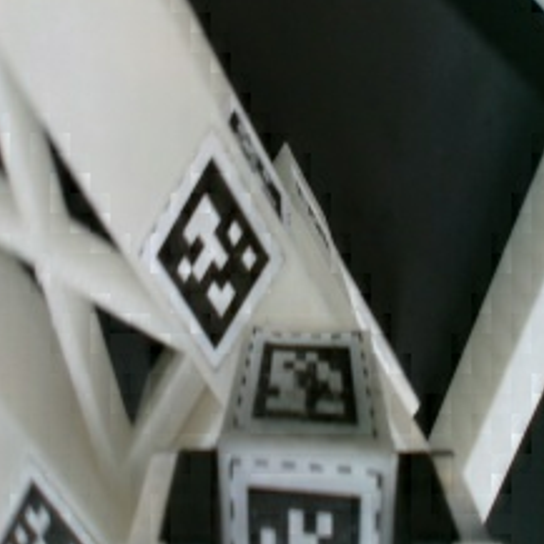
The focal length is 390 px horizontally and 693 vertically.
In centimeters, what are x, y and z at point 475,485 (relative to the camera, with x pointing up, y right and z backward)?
(-5.8, 9.9, -19.3)

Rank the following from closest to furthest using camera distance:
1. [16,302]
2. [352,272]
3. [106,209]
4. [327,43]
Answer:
[106,209] → [16,302] → [327,43] → [352,272]

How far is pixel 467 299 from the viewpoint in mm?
202

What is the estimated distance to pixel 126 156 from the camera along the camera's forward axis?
0.308ft

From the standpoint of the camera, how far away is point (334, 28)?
0.177m

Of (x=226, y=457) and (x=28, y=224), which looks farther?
(x=28, y=224)

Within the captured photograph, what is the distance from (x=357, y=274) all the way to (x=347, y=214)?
1.9 centimetres

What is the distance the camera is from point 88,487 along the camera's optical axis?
11.9 cm

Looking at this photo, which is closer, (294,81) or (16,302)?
(16,302)

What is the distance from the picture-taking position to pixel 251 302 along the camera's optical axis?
0.101 meters

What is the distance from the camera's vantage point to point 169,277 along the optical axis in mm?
100

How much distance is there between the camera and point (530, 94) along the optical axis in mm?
183

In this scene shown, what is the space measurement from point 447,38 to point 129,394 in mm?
187

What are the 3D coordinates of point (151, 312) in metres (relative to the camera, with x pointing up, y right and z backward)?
(-0.006, -0.033, -0.110)

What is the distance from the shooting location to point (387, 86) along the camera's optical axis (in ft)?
0.595

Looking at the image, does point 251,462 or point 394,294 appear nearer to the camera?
point 251,462

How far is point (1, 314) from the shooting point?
114 millimetres

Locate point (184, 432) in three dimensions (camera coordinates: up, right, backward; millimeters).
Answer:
(-28, -27, -123)

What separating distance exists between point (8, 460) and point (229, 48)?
122 mm

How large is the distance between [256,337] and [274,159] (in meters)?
0.097

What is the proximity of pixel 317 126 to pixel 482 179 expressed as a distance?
0.081m

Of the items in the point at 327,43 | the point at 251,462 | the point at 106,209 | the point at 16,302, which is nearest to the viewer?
the point at 251,462

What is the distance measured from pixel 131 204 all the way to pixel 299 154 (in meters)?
0.105
